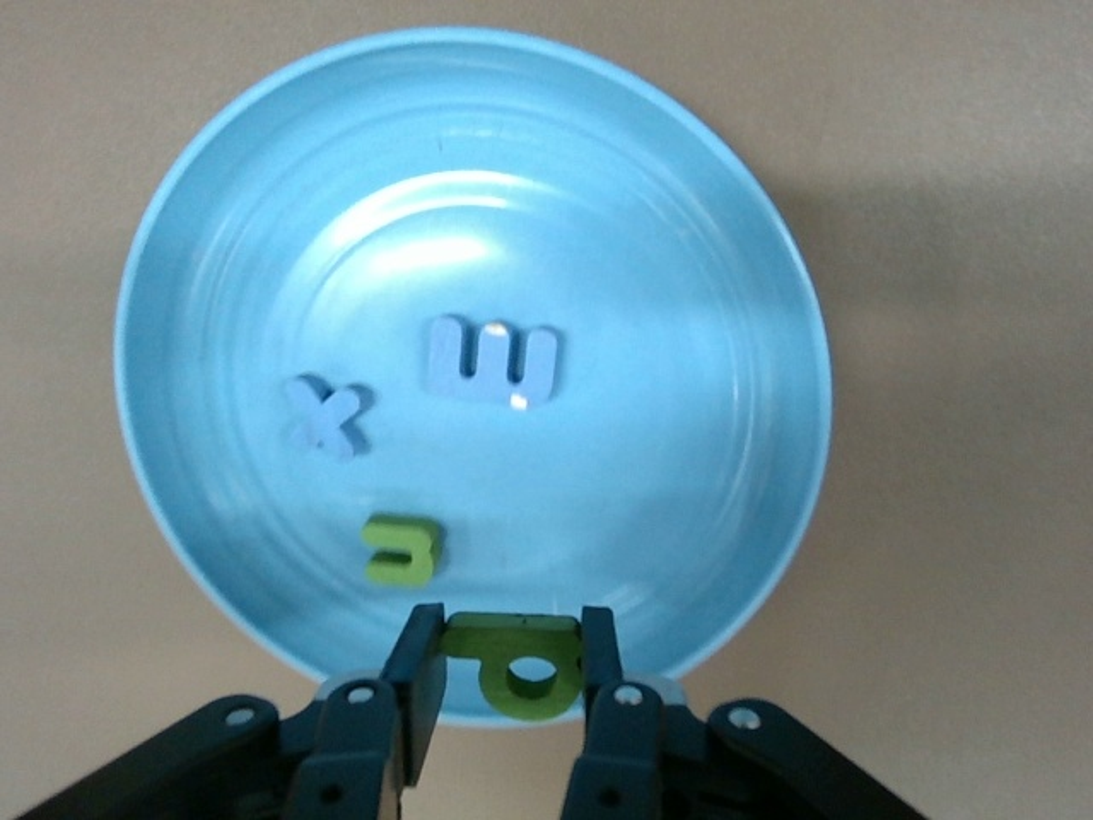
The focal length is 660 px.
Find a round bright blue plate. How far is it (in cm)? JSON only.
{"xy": [412, 178], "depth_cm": 18.2}
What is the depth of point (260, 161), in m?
0.176
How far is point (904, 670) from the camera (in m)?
0.222
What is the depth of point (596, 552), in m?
0.212
